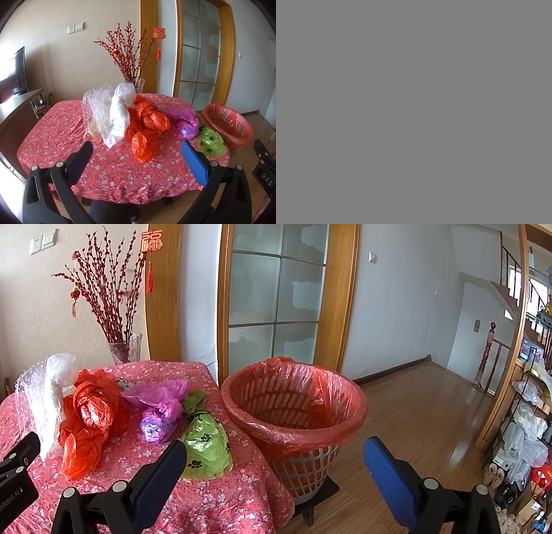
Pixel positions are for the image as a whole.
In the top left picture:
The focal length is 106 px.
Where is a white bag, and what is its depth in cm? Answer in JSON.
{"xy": [120, 112], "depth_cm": 26.4}
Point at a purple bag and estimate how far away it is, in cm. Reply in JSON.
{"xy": [186, 120], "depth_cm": 28.5}
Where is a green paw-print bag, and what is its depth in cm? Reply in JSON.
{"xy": [210, 142], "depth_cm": 23.9}
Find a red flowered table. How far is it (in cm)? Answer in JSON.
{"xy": [57, 130], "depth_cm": 27.9}
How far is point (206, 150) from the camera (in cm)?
22.4
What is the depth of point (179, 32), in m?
0.739
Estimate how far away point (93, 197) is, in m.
0.149
